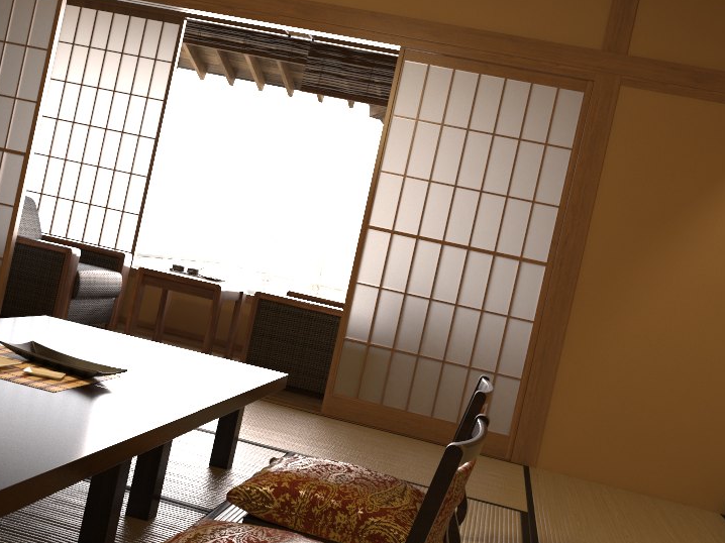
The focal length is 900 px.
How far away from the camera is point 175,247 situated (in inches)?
509

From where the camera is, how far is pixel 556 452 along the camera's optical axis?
4434mm

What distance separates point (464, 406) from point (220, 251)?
20.9ft

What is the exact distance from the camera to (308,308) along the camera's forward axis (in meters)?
5.00

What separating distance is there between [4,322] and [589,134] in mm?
2838

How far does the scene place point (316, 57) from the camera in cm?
645

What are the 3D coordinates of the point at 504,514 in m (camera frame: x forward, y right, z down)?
(3.41, 0.54, 0.92)

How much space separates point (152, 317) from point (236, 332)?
3.40 feet

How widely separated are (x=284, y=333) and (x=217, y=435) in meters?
1.86

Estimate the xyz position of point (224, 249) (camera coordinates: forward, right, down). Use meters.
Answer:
(12.80, -1.97, -0.31)

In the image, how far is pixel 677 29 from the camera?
438 centimetres

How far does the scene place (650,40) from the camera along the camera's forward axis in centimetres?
440

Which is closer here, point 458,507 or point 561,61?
point 458,507

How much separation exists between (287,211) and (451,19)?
8.26 metres

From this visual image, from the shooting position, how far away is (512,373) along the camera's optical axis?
7209mm

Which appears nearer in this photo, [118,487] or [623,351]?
[118,487]

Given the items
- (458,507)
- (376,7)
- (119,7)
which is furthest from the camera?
(119,7)

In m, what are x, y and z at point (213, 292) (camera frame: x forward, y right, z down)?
(5.32, -0.89, 0.12)

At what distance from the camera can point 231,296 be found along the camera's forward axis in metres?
5.57

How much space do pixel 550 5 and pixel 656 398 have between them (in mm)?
2010

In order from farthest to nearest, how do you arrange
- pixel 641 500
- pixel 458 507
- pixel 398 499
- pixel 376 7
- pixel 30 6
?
pixel 30 6
pixel 376 7
pixel 641 500
pixel 458 507
pixel 398 499

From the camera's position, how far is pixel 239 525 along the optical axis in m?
2.14

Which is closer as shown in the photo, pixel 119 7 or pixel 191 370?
pixel 191 370
